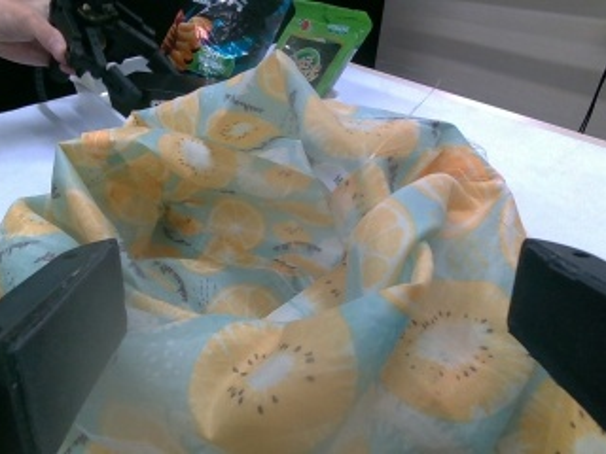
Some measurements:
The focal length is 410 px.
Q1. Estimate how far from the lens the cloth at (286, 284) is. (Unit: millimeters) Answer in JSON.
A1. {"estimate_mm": 243}

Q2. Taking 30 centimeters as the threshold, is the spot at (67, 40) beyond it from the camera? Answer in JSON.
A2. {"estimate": true}

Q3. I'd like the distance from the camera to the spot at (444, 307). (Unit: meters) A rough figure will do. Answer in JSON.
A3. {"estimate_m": 0.13}

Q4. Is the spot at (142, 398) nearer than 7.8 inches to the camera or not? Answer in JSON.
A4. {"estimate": true}

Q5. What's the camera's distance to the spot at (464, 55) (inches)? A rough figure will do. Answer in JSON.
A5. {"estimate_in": 60}

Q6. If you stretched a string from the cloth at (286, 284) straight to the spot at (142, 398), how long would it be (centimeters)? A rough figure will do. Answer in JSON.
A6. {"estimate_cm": 16}

